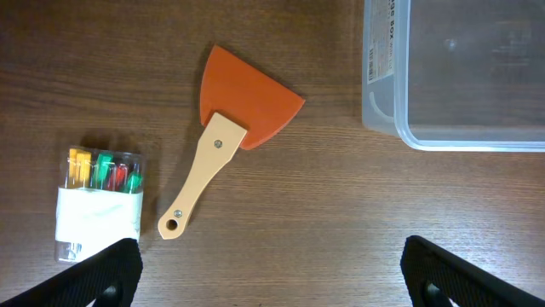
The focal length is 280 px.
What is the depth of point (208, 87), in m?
0.253
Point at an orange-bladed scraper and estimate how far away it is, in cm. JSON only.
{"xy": [249, 106], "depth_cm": 25.6}
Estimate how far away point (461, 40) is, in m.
0.265
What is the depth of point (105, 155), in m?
0.248
